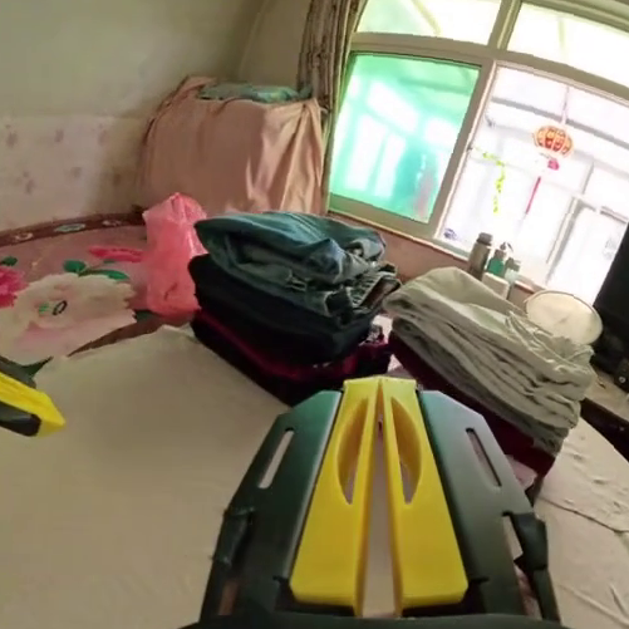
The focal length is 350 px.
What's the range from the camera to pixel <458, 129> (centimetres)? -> 169.4 centimetres.
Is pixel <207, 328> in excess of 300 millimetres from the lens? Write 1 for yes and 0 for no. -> 1
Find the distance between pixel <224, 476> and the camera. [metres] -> 0.424 metres.
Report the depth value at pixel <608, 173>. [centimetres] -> 231.9 centimetres.
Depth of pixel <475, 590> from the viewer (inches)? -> 1.8 inches.
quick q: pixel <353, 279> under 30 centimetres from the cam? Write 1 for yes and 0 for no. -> 0
